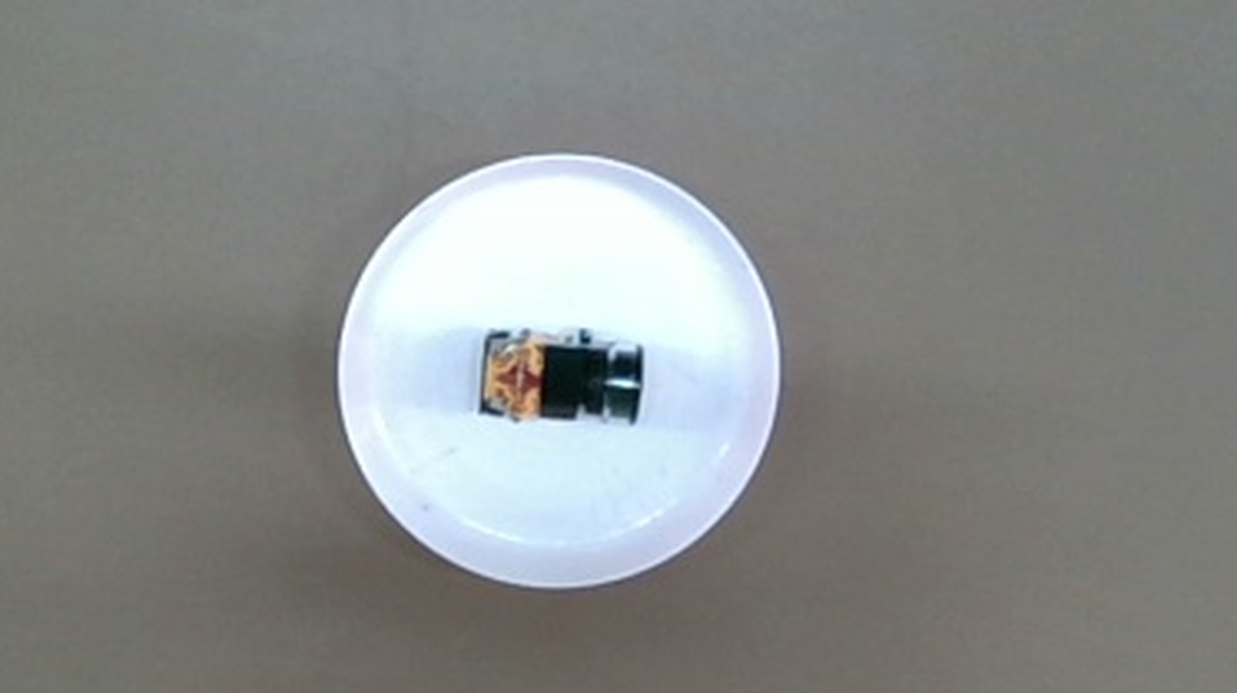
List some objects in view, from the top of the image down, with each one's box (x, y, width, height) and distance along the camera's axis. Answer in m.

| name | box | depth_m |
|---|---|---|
| white round plate | [338, 156, 441, 431] | 0.541 |
| black and orange battery | [478, 328, 165, 96] | 0.527 |

